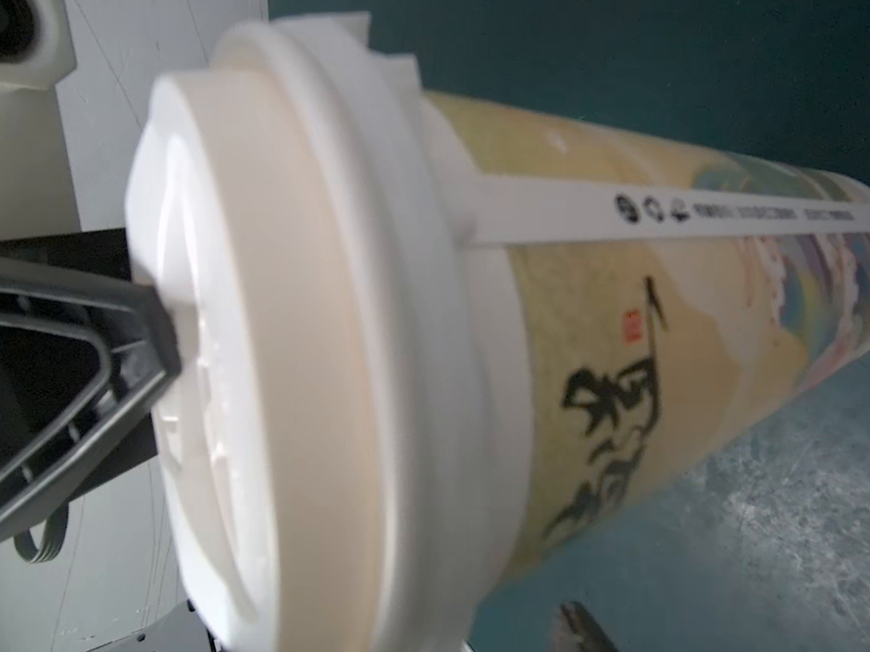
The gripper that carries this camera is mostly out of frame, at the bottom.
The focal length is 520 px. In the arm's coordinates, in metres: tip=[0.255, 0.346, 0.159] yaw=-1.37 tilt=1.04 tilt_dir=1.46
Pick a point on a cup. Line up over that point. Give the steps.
Cup: pixel (493, 307)
Spot straight below the gripper: (798, 460)
Offset right in the picture ≈ 0.030 m, after correcting for the viewing angle (in raw pixels, the point is left of the landing spot)
Offset up in the picture ≈ 0.061 m
Picture right, in the arm's axes = (cos(yaw), sin(yaw)) = (cos(-1.37), sin(-1.37)) = (0.199, -0.980)
Picture up, in the arm's axes = (-sin(yaw), cos(yaw)) = (0.980, 0.199)
Move = offset right * picture right + offset up * picture up = 0.030 * (0.199, -0.980) + 0.061 * (0.980, 0.199) = (0.066, -0.017) m
New position = tip + move = (0.255, 0.346) + (0.066, -0.017) = (0.321, 0.329) m
Distance to move = sqrt(0.066^2 + (-0.017)^2) = 0.068 m
Lined up before moving (within 0.02 m)? 0.068 >= 0.02, so no
